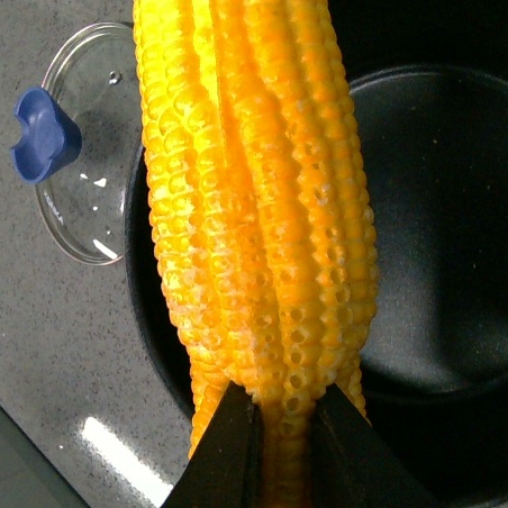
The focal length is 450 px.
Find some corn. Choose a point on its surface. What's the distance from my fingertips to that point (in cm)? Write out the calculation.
Where the fingertips would meet: at (265, 375), depth ≈ 10.0 cm
Corn: at (253, 226), depth ≈ 8.4 cm
Forward = object depth − fingertip depth = 8.4 − 10.0 = -1.6 cm
Right of the fingertips ≈ -0.3 cm
Down from the fingertips ≈ -3.2 cm
Straight-line distance = √(forward² + right² + down²) = √((-1.6)² + (-0.3)² + (-3.2)²) = 3.6 cm
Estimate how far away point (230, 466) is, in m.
0.065
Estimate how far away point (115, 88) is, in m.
0.303
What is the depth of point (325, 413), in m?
0.078
